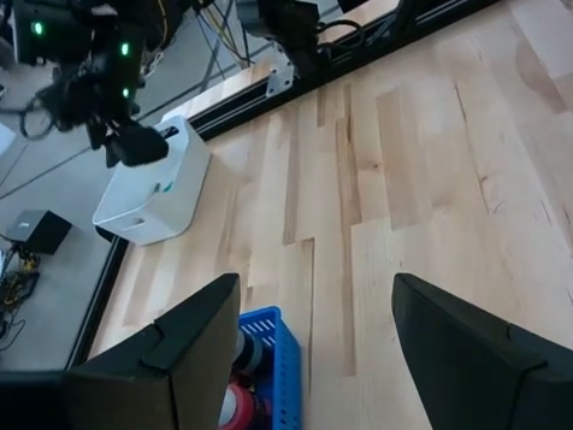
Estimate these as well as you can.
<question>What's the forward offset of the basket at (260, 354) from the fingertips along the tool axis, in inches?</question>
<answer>Approx. 7.3 inches</answer>
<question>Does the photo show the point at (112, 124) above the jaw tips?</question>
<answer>Yes</answer>
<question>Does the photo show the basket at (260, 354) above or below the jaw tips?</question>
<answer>Below</answer>
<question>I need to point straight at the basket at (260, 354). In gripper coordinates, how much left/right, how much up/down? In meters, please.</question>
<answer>0.030 meters to the left / 0.173 meters down</answer>
